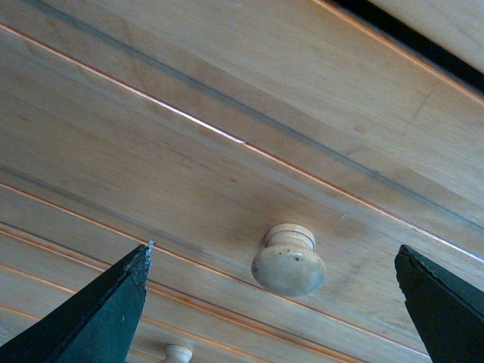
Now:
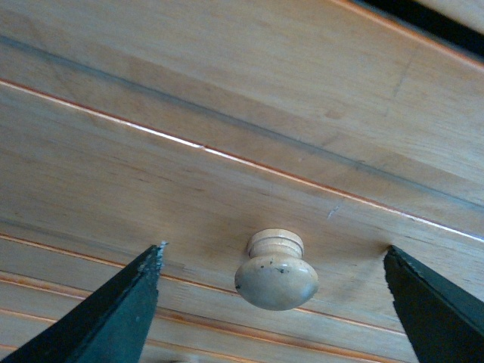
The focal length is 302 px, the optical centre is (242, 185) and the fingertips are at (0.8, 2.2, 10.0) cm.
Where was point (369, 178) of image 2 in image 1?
[382, 188]
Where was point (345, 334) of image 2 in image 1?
[338, 335]
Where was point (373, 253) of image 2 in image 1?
[376, 257]
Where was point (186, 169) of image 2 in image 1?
[225, 160]
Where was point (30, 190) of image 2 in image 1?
[82, 162]
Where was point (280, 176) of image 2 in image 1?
[305, 176]
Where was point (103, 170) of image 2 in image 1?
[152, 152]
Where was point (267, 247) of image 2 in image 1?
[284, 239]
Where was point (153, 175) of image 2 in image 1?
[195, 162]
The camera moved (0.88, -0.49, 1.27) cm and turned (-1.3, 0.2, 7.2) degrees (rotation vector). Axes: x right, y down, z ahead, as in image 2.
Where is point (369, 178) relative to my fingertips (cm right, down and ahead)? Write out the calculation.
Same point in image 1: (382, 188)
Lens distortion: small
With the camera's turn undone = (382, 188) rotated by (1.3, -0.2, -7.2) degrees = (380, 164)
Disparity in y = 164 - 178 = -14 px
Pixels from centre = 164 - 185 = -21 px
Depth = (focal length * move down - pixels from centre * move ahead) / disparity = (302 * (-0.49) - (-21) * 1.27) / (-14) = (-147.98 - (-26.67)) / (-14) = -121.31 / (-14) = 8.7 cm
Right of the camera = (x - centre x) * depth / focal length = (369 - 242) * 8.7 / 302 = 3.7 cm
Down from the camera = (y - centre y) * depth / focal length = (178 - 185) * 8.7 / 302 = -0.2 cm
Offset = (right, down, depth) - fingertips = (3.7, -0.2, 8.7) - (0.8, 2.2, 10.0) = (2.9, -2.4, -1.3) cm
Would the fingertips close on that exact spot? no
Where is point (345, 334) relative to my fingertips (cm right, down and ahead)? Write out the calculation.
Same point in image 1: (338, 335)
Lens distortion: small
With the camera's turn undone = (338, 335) rotated by (1.3, -0.2, -7.2) degrees = (353, 313)
Disparity in y = 313 - 334 = -21 px
Pixels from centre = 313 - 185 = 128 px
Depth = (focal length * move down - pixels from centre * move ahead) / disparity = (302 * (-0.49) - 128 * 1.27) / (-21) = (-147.98 - 162.56) / (-21) = -310.54 / (-21) = 14.8 cm
Right of the camera = (x - centre x) * depth / focal length = (345 - 242) * 14.8 / 302 = 5.0 cm
Down from the camera = (y - centre y) * depth / focal length = (334 - 185) * 14.8 / 302 = 7.3 cm
Offset = (right, down, depth) - fingertips = (5.0, 7.3, 14.8) - (0.8, 2.2, 10.0) = (4.2, 5.1, 4.8) cm
Would the fingertips close on that exact spot? no
